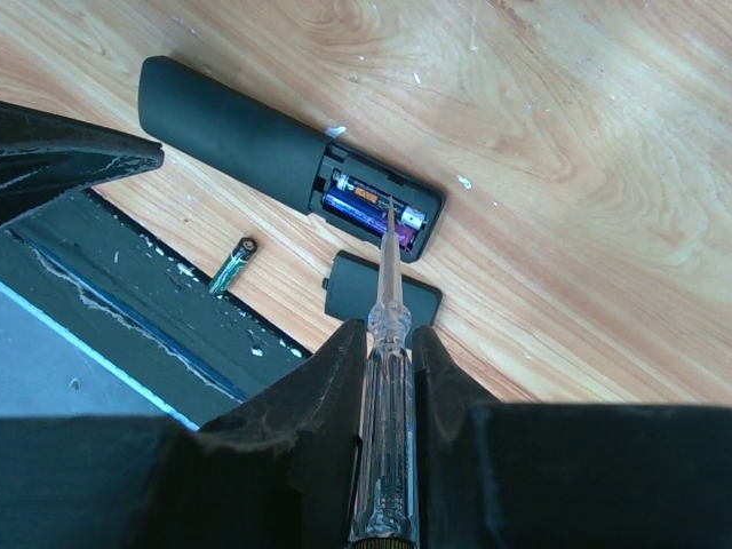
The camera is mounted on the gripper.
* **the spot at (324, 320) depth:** 27.3 cm
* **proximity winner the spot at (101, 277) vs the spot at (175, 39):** the spot at (175, 39)
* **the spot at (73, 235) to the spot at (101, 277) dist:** 3.0 cm
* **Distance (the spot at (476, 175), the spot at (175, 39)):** 15.1 cm
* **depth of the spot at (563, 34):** 16.8 cm
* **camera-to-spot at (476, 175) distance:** 20.4 cm
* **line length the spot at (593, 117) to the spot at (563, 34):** 3.1 cm
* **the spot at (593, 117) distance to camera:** 17.6 cm
